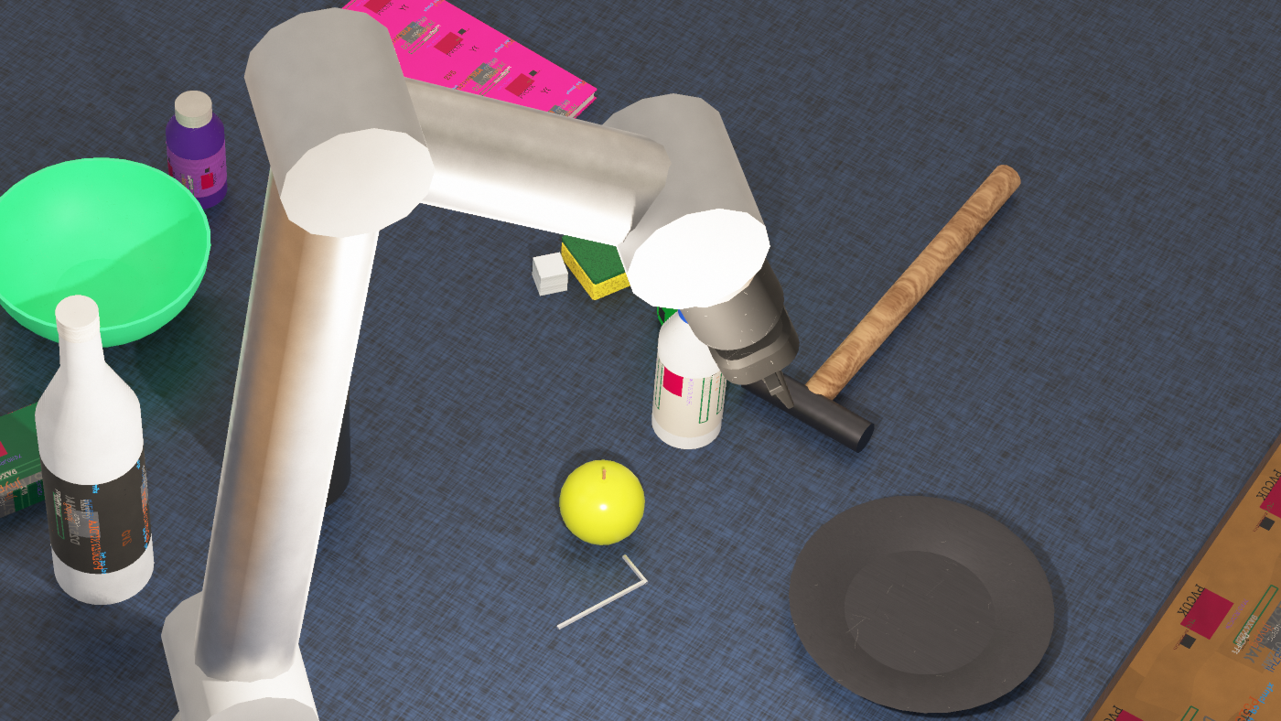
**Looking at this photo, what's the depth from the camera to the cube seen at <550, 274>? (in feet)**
9.7ft.

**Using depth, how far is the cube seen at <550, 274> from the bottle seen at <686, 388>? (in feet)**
0.6ft.

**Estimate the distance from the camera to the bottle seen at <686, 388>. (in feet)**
9.3ft.

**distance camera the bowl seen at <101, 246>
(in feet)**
9.8ft.

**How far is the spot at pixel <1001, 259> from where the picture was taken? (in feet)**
9.9ft.

